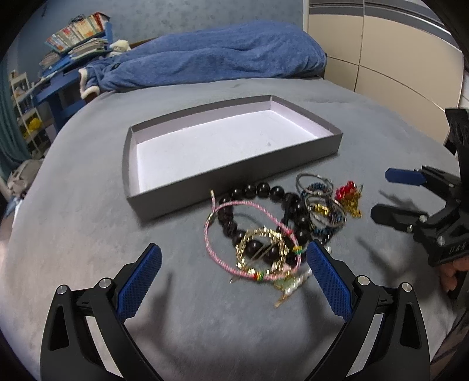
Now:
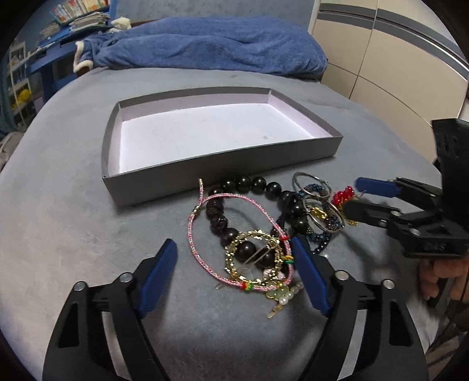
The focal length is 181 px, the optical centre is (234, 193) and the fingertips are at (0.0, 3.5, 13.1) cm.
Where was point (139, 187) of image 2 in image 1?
[158, 202]
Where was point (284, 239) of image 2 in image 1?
[288, 234]
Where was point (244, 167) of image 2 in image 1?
[250, 175]
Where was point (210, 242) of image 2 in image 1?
[222, 243]
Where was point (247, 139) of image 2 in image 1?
[252, 147]
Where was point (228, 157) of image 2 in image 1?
[235, 168]
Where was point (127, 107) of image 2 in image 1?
[140, 130]
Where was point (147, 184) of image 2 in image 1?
[166, 199]
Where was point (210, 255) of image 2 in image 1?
[223, 254]
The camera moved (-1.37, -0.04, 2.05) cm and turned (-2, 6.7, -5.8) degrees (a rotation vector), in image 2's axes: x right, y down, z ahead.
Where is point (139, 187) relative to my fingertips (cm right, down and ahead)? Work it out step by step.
In image 1: (158, 202)
Lens distortion: too large to triangulate
Depth by eye ≈ 12.5 cm
Right of the camera ≈ -7.3 cm
Down from the camera ≈ -0.5 cm
From the fingertips = (right, down, depth) - fingertips = (-7.3, -0.5, 12.5) - (0.0, 3.5, 13.1) = (-7.3, -4.0, -0.6) cm
Between the fingers? no
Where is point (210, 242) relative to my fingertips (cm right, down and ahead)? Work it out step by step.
In image 1: (222, 243)
Lens distortion: small
With the camera's turn undone = (222, 243) rotated by (2, -6.7, 5.8) degrees = (196, 234)
Shift in x = 196 - 210 = -14 px
Pixels from centre = 196 - 234 = -38 px
Depth = (focal length * move right - pixels from centre * move ahead) / shift = (181 * (-1.37) - (-38) * 2.05) / (-14) = (-247.97 - (-77.9)) / (-14) = -170.07 / (-14) = 12.1 cm
Right of the camera ≈ -1.7 cm
Down from the camera ≈ 3.4 cm
From the fingertips = (right, down, depth) - fingertips = (-1.7, 3.4, 12.1) - (0.0, 3.5, 13.1) = (-1.7, -0.1, -1.0) cm
Between the fingers? yes
